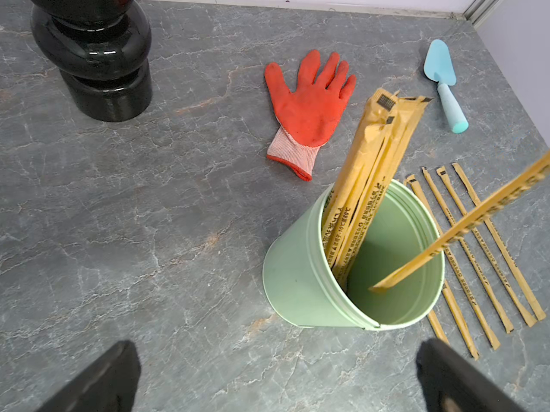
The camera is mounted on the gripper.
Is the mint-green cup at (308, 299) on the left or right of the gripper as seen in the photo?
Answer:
Right.
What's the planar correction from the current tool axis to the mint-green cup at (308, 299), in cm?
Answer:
Right: 2.7 cm, down: 8.2 cm.
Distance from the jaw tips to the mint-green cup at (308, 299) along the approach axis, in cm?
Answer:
10.3 cm.
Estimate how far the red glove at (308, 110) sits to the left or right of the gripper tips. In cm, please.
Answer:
Right: 5.2 cm.
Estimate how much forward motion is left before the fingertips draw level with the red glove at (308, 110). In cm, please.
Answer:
37.1 cm.
